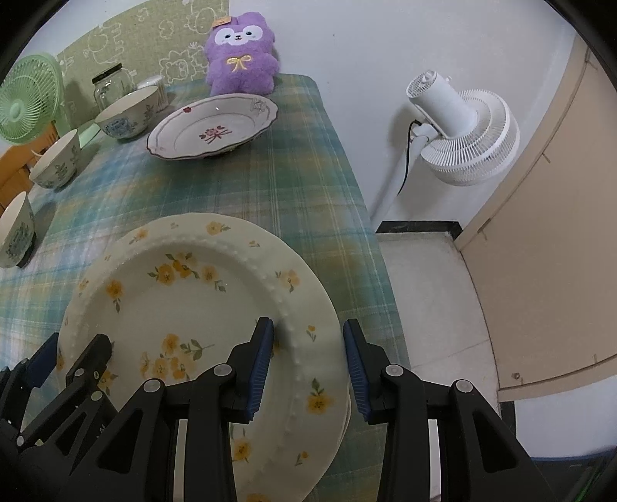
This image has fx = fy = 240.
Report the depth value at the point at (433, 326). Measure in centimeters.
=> 90.6
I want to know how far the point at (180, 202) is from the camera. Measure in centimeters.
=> 21.3
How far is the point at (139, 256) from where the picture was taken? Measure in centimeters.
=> 13.5
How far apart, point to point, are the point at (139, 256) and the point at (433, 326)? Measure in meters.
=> 1.055
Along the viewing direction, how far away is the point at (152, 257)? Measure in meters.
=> 0.138
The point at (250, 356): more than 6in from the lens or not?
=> nope
